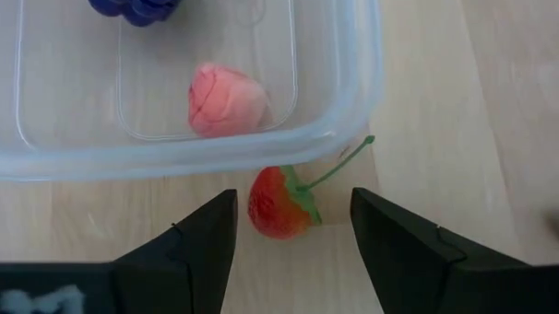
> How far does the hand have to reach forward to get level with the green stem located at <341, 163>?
0.013 metres
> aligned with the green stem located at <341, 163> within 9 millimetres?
no
